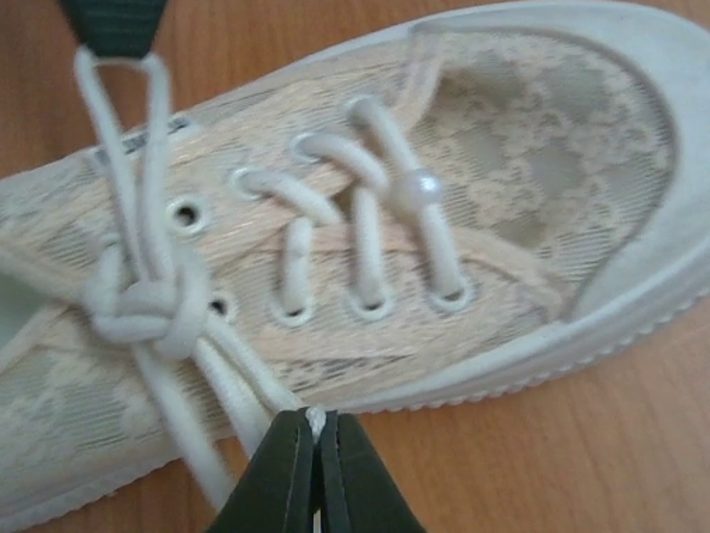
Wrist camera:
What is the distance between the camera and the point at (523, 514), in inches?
5.7 in, roughly.
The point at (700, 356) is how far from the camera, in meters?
Close to 0.150 m.
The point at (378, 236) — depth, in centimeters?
11.0 cm, roughly.
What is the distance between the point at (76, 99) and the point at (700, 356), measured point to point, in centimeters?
It comes to 21.4 cm.
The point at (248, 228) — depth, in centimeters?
Approximately 11.0 cm.
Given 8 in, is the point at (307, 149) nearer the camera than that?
yep
